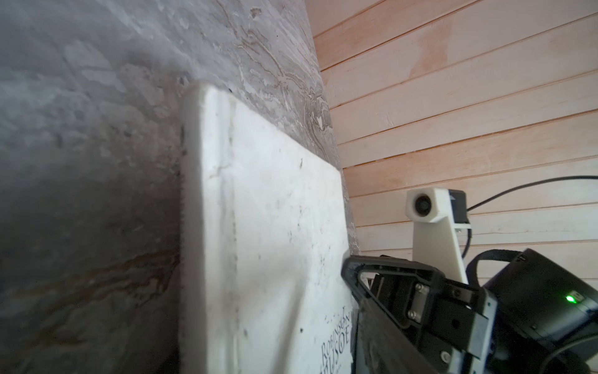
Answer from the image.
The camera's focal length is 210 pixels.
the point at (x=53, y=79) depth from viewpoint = 6.1cm
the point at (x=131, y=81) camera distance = 8.0cm
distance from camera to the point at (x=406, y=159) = 41.5cm
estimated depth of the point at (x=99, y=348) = 6.2cm
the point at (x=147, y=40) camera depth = 8.8cm
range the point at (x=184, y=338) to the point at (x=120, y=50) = 9.7cm
